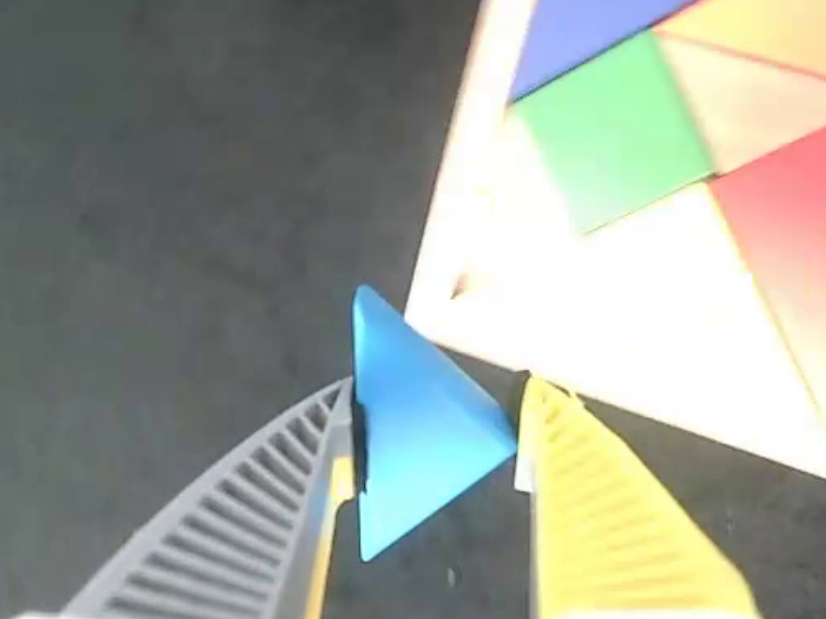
Which way should the green square be pushed to move it toward the nearest side edge of the photo, left or right? -> right
When the green square is dragged toward the photo's centre, which side of it leads, left or right? -> left
